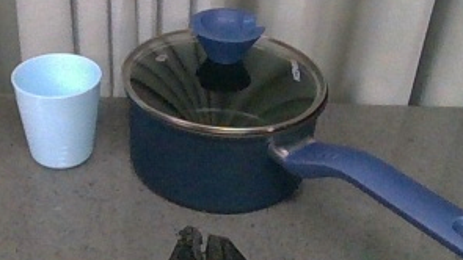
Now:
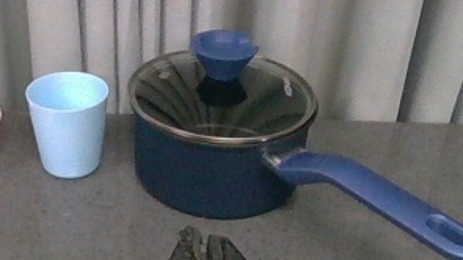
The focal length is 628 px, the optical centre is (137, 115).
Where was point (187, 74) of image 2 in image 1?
[186, 56]
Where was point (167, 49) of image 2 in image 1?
[165, 28]
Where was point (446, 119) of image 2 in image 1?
[461, 103]
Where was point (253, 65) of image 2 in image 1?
[258, 46]
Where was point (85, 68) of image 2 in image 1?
[77, 48]
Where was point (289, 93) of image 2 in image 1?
[297, 77]
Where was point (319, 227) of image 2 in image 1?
[328, 223]
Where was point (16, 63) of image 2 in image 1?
[3, 42]
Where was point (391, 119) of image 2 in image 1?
[403, 103]
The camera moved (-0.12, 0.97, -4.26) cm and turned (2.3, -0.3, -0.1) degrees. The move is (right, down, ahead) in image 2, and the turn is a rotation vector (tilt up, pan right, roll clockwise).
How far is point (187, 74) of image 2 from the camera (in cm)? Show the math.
Match in image 1: (186, 56)
Lens distortion: small
Without the rotation = (186, 56) rotated by (-2.3, 0.3, 0.1) degrees = (189, 81)
Parallax in y = 81 - 74 = 7 px, too small to triangulate
Depth by eye: about 60.5 cm
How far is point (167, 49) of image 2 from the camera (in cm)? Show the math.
Match in image 1: (165, 28)
Lens distortion: small
Without the rotation = (165, 28) rotated by (-2.3, 0.3, 0.1) degrees = (168, 54)
Parallax in y = 54 - 49 = 5 px, too small to triangulate
Depth by eye: about 67.1 cm
